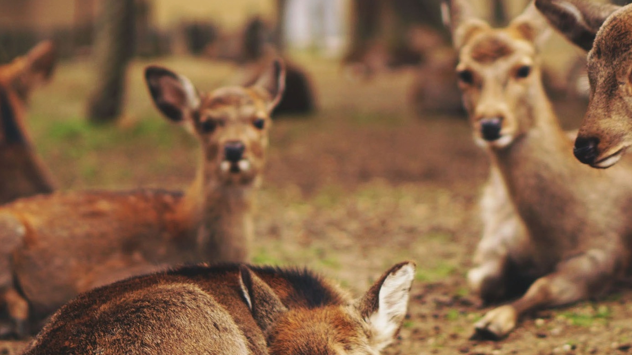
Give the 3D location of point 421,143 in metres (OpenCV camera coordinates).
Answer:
(1.06, -0.34, 12.40)

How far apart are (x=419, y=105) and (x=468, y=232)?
618 centimetres

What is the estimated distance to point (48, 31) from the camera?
3349cm

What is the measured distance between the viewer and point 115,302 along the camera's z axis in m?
4.28

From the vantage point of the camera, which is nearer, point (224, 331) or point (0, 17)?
point (224, 331)

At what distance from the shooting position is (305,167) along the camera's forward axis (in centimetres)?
1133

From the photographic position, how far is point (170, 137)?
42.0 ft

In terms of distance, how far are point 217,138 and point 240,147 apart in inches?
8.7

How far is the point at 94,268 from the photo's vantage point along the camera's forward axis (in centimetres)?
616

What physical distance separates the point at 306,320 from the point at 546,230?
2.32m

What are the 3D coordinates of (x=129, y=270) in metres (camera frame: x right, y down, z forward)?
(-0.89, 0.45, 6.06)

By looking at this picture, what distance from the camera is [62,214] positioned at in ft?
20.9

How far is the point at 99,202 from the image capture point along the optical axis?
6.48m

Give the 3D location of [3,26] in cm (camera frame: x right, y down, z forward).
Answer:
(-913, -446, 3765)

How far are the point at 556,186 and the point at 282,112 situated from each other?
8.26 m

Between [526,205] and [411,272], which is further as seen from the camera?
[526,205]

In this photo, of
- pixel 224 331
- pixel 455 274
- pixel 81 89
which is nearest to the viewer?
pixel 224 331

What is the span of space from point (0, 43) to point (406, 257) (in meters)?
23.8

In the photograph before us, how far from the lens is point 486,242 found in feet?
21.8

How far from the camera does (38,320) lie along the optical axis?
6.20m

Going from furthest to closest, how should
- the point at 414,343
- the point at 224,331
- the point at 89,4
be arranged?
1. the point at 89,4
2. the point at 414,343
3. the point at 224,331

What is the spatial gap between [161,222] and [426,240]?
2373 mm

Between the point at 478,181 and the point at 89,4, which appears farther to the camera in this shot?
the point at 89,4
